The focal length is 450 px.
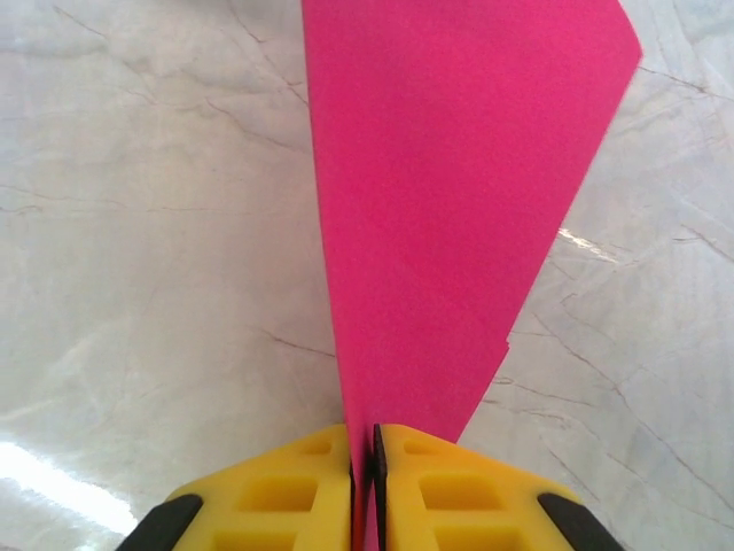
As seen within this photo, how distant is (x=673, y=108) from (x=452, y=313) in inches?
3.70

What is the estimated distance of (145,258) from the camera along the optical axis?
107 millimetres

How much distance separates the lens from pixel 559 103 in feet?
0.412

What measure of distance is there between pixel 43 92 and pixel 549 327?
141mm

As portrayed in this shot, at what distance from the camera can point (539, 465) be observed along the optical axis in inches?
4.29

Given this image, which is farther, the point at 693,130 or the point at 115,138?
the point at 693,130

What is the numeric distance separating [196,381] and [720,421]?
133 mm

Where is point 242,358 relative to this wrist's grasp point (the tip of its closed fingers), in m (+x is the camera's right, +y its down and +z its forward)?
(-0.029, -0.016, 0.012)

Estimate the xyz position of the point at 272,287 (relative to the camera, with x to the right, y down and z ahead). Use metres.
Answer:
(-0.022, 0.002, 0.109)

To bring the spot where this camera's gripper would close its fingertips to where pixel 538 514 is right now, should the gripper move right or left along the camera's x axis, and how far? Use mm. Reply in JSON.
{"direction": "right", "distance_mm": 21}

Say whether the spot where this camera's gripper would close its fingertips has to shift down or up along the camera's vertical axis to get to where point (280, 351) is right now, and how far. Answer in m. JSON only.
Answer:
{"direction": "up", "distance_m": 0.017}

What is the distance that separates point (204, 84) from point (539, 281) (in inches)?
3.99

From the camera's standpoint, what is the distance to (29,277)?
103 mm

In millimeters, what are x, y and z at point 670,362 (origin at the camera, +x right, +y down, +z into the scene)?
(82, 22, 118)

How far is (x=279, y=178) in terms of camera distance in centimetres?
11.4

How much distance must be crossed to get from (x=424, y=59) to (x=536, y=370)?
0.289 feet

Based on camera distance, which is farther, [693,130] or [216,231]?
[693,130]

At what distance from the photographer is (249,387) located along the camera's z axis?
10.4cm

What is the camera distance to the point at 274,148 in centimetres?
11.5

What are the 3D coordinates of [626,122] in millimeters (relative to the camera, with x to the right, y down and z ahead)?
(77, -45, 130)

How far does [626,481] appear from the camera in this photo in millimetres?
111

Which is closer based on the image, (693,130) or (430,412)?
(430,412)

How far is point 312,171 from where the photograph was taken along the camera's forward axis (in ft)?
0.379

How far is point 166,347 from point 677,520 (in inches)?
5.15

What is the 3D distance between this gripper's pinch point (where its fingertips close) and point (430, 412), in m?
0.021
